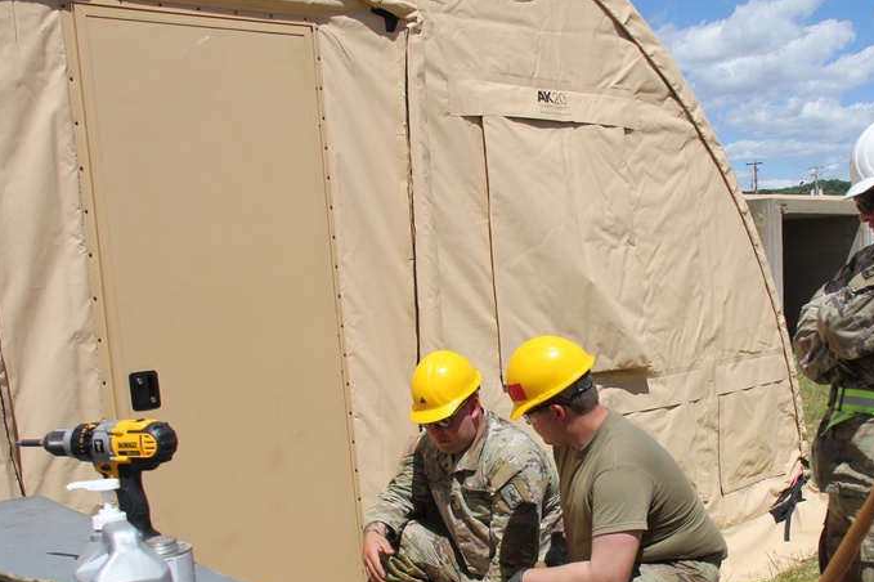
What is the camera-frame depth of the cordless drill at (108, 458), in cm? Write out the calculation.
Opposite edges: (26, 439), (158, 535)
Actual size parallel to the image plane ~ 32.5 cm
Size in pixels = sqrt((158 - 26)**2 + (535 - 439)**2) = 163 px
Focal length ~ 1000 px
Distance from the camera = focal length * actual size / size in pixels = 1000 * 32.5 / 163 = 199.4 cm
